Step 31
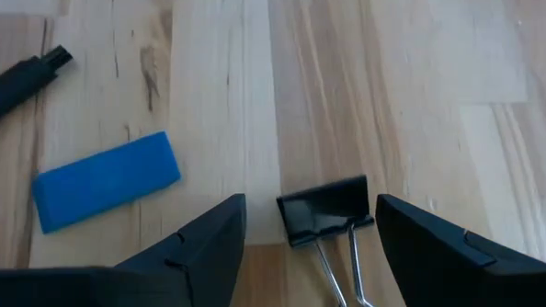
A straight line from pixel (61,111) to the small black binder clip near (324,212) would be 4.3 inches long.
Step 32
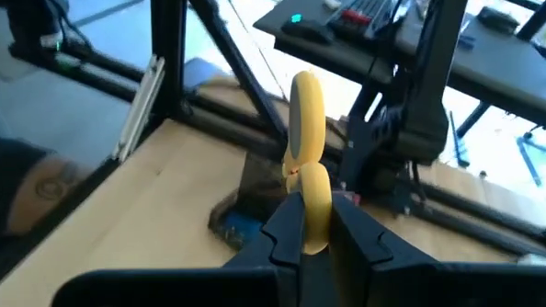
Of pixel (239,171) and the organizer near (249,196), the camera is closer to the organizer near (249,196).
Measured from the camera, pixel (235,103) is 22.2 inches away.
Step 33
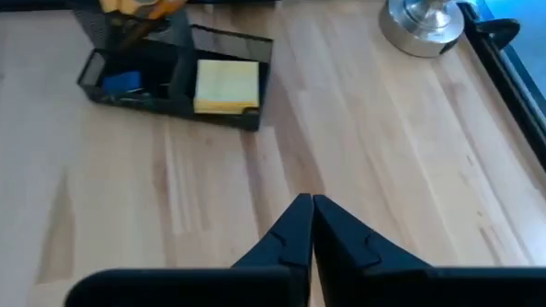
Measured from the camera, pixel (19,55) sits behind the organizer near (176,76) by 2.0 inches.
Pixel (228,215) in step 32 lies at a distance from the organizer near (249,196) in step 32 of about 1.4 inches.
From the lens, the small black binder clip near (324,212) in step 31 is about 4.4 inches away.
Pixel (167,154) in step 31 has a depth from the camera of 4.5 inches.
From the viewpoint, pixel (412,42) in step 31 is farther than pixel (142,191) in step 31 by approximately 1.4 inches.
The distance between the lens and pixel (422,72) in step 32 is 15.0 inches.
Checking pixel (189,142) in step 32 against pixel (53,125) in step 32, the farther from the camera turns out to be pixel (53,125) in step 32.
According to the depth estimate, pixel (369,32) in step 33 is 18.2 inches from the camera.
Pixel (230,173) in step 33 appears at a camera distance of 13.8 inches.
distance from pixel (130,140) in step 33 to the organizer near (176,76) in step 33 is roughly 3.7 inches
